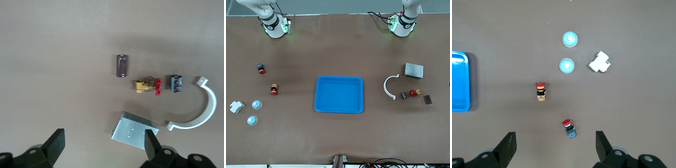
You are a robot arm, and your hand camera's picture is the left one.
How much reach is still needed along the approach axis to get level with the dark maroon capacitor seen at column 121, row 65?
0.225 m
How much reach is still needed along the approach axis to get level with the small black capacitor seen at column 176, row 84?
0.227 m
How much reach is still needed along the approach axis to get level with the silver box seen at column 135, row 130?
0.269 m
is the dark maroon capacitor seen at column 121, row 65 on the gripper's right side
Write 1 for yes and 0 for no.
1
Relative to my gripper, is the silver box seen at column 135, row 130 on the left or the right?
right
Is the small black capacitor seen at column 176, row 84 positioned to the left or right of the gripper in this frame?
right
